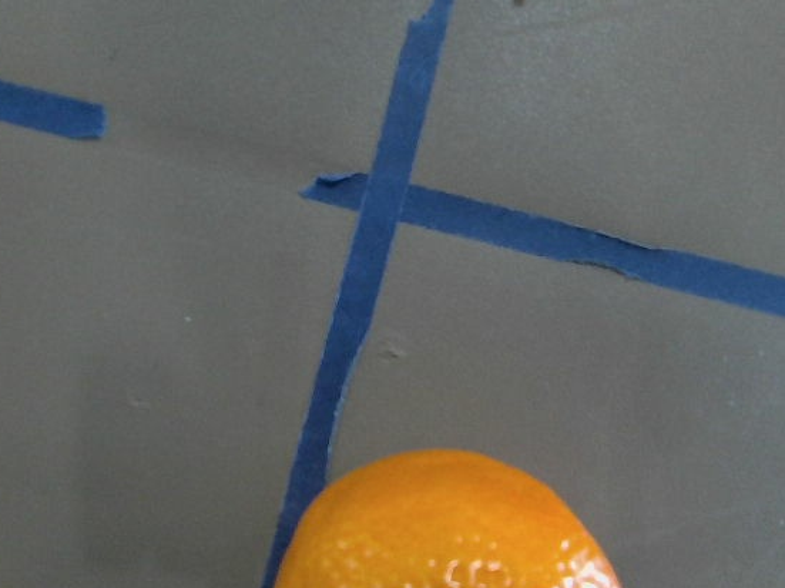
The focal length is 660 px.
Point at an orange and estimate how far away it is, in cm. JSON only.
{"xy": [428, 537], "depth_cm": 11.6}
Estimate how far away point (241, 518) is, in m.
0.163
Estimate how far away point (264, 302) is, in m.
0.165
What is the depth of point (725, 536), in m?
0.165
